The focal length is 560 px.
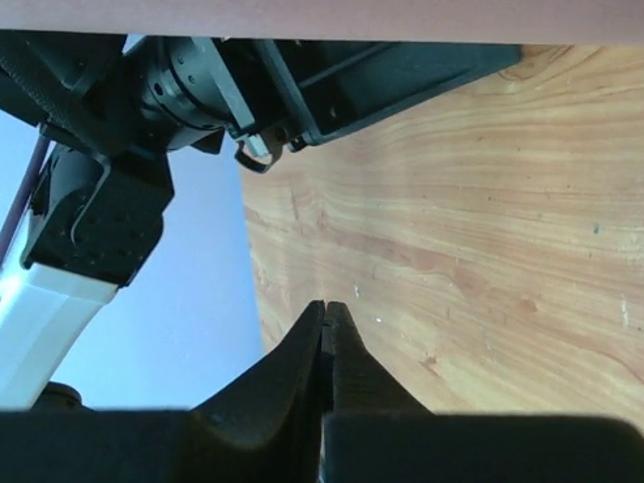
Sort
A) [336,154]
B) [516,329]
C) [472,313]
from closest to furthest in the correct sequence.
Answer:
[516,329]
[472,313]
[336,154]

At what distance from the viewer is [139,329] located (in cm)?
89.8

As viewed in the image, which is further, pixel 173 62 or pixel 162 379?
pixel 162 379

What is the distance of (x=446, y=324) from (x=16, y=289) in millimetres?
234

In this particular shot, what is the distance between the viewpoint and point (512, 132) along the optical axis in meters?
0.22

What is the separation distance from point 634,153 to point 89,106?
23.1cm

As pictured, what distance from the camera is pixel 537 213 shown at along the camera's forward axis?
0.22m

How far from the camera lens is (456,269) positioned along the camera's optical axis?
282 millimetres

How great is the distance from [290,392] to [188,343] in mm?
875

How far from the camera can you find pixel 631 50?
0.16m

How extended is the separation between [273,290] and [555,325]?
1.829 feet

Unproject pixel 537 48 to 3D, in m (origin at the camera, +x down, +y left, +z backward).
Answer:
(-0.071, -0.080, -0.202)

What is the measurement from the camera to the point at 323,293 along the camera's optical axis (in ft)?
1.73

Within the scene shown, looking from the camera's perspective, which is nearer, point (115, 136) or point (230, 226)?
point (115, 136)

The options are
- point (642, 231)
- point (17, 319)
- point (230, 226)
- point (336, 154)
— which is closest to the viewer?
point (642, 231)

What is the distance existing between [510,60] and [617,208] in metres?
0.06

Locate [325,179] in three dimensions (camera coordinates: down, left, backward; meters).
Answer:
(-0.051, -0.004, -0.465)

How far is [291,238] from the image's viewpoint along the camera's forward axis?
0.61m

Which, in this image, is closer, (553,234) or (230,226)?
(553,234)

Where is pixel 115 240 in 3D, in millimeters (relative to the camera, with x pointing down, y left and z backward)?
(0, 108, -301)

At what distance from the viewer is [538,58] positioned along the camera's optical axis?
20.2 cm

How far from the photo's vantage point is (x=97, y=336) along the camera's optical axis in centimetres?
87.9

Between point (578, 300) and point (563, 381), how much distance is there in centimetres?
3.6
